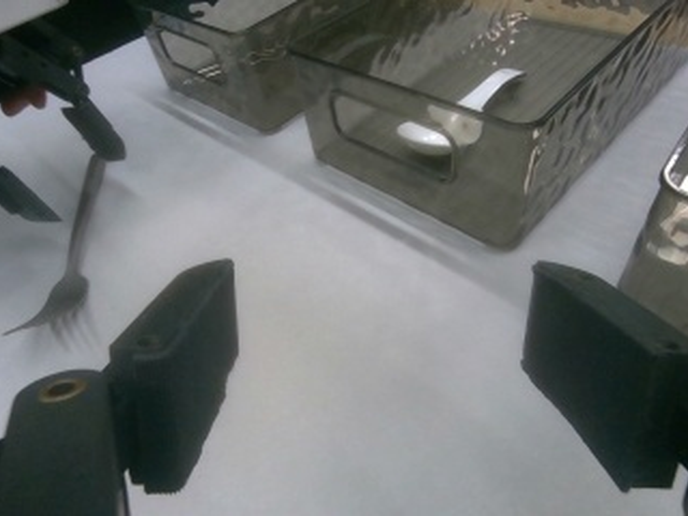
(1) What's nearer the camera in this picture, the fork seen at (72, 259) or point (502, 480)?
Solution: point (502, 480)
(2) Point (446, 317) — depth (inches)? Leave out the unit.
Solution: 8.7
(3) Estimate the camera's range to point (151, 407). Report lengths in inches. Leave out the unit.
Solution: 2.6
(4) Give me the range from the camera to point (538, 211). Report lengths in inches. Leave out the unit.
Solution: 9.5
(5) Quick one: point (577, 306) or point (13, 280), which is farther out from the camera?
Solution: point (13, 280)
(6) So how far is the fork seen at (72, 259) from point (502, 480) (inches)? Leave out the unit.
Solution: 10.4
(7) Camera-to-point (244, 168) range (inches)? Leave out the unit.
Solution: 12.7
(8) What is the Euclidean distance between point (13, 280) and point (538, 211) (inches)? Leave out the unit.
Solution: 12.0
